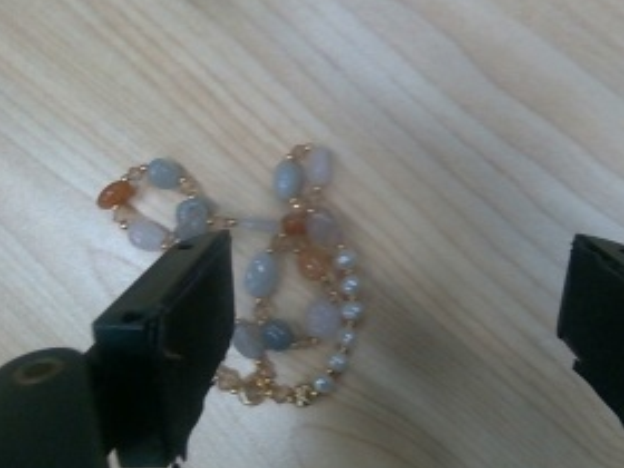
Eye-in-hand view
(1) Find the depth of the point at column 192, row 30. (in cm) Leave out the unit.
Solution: 14.6
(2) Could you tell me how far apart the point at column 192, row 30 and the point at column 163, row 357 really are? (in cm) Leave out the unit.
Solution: 11.0
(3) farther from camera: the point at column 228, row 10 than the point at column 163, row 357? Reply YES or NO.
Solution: YES
